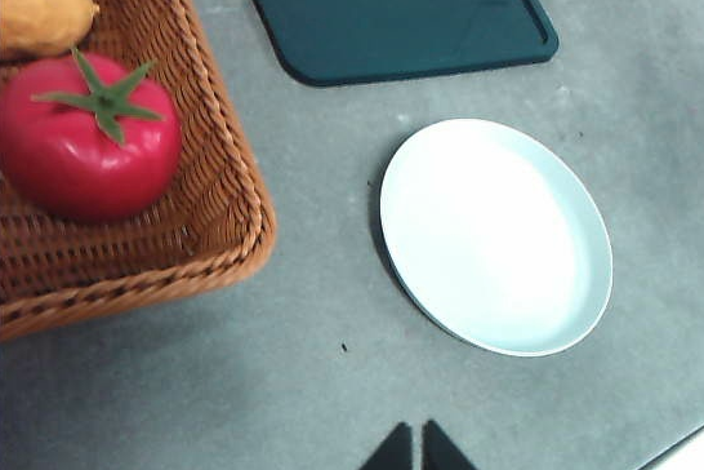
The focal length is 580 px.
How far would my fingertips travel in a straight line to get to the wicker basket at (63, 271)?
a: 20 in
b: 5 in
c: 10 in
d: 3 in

c

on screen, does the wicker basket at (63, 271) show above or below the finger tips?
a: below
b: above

b

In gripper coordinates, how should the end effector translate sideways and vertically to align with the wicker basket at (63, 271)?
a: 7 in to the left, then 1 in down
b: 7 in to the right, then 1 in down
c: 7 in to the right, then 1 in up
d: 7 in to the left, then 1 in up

a

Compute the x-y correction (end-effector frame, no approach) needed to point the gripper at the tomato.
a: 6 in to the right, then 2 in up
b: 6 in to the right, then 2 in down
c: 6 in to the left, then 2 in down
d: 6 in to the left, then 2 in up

d

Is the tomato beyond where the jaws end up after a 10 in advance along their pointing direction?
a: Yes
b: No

b

